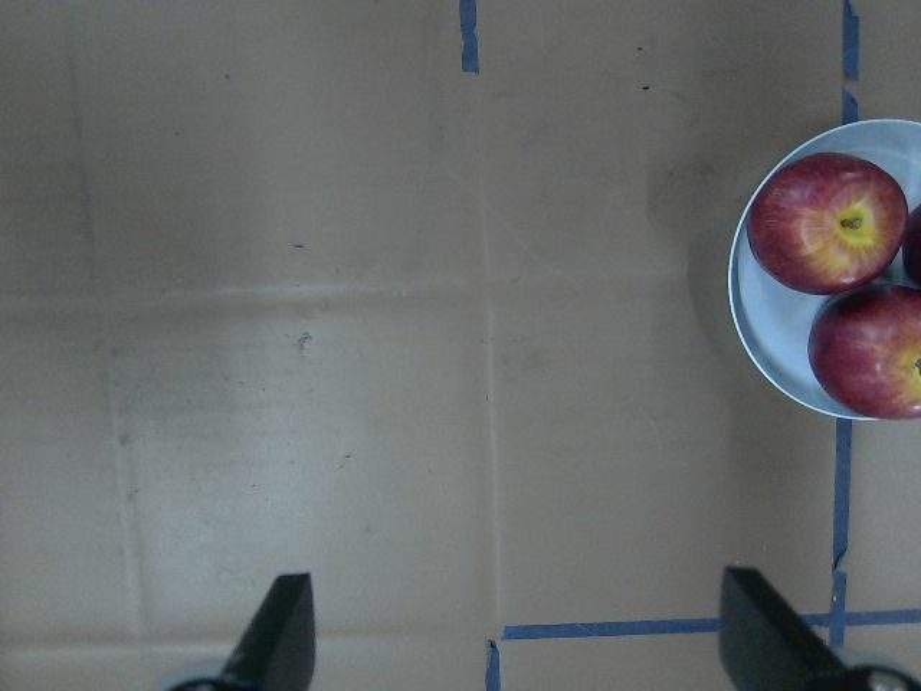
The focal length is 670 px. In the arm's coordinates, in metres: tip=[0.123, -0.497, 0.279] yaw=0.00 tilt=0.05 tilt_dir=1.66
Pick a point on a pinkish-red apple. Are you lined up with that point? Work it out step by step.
Pinkish-red apple: at (829, 215)
Going straight down, the gripper lands at: (487, 413)
Error right in the image ≈ 0.182 m
Error up in the image ≈ 0.113 m
Image right, in the arm's axes = (cos(yaw), sin(yaw)) = (cos(0.00), sin(0.00)) = (1.000, 0.000)
Image up, in the arm's axes = (-sin(yaw), cos(yaw)) = (0.000, 1.000)
Move = error right × image right + error up × image up = 0.182 × (1.000, 0.000) + 0.113 × (0.000, 1.000) = (0.182, 0.113) m
Goal = tip + move = (0.123, -0.497) + (0.182, 0.113) = (0.305, -0.384) m
Length of the move = √(0.182² + 0.113²) = 0.214 m
Lined up (within 0.02 m)? 0.214 ≥ 0.02, so no
